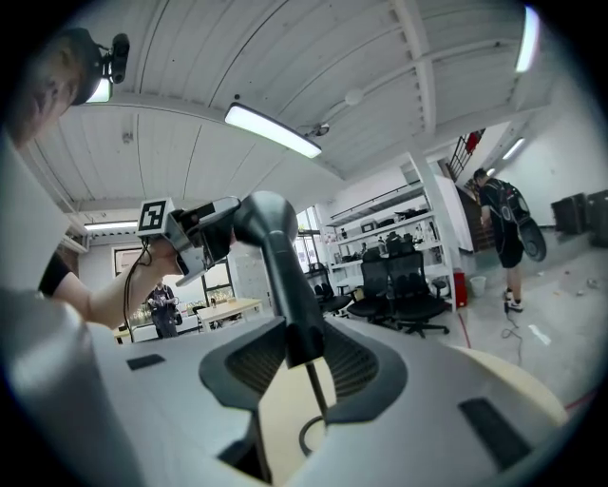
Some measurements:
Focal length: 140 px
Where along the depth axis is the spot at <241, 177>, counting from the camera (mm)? Maybe 2195 mm.
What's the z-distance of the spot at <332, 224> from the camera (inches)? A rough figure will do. Somewhere near 109 in.
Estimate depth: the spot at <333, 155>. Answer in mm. Approximately 2215 mm.
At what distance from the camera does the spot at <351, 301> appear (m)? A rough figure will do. Approximately 2.14 m.
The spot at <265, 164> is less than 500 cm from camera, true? Yes
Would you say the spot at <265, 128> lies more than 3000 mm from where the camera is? No
